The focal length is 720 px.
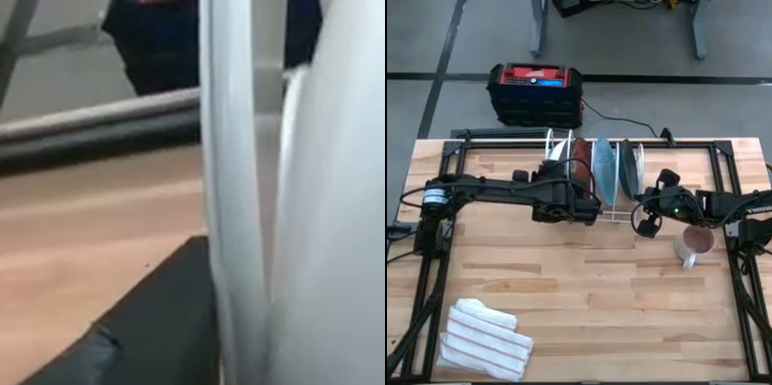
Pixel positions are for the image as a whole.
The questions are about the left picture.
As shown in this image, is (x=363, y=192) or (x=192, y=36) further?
(x=192, y=36)

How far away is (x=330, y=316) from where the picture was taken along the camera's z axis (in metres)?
0.07

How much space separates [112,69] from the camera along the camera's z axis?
1697 millimetres

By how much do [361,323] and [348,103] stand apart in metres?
0.02

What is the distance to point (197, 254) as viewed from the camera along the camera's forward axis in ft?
0.32

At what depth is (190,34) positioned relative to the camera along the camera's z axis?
47.61 inches

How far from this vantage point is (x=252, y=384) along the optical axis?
0.08m

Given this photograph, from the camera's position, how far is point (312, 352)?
76 mm

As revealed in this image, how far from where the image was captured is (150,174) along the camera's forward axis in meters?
0.39

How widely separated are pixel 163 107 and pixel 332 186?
32.0 centimetres

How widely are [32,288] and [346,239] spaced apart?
0.31 meters

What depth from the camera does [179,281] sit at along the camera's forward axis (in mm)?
89

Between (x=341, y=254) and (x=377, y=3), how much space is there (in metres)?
0.03

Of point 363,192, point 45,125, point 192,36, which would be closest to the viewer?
point 363,192

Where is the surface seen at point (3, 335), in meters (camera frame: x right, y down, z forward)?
(-0.091, 0.068, 0.360)

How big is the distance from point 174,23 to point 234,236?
114.0 cm

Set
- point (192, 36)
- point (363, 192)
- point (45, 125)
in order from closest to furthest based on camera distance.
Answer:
1. point (363, 192)
2. point (45, 125)
3. point (192, 36)

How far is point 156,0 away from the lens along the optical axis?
3.812 feet

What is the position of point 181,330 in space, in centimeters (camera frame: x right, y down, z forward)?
(-0.1, 1.4, 7.5)

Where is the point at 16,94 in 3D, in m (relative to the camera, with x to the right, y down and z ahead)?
(-0.422, -0.239, 1.749)

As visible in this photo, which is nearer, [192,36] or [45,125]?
[45,125]
